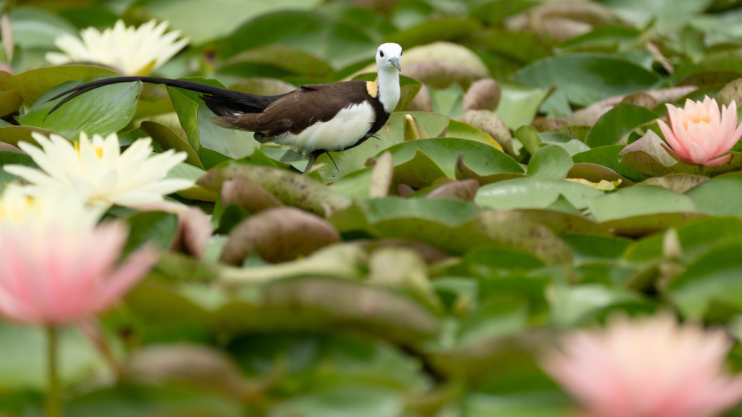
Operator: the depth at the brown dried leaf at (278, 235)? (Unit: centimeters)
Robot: 99.2 cm.
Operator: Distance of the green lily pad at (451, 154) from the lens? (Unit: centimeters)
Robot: 118.3 cm.
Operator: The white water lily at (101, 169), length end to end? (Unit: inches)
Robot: 5.9 in.
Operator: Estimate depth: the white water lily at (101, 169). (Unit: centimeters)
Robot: 102.9 cm.
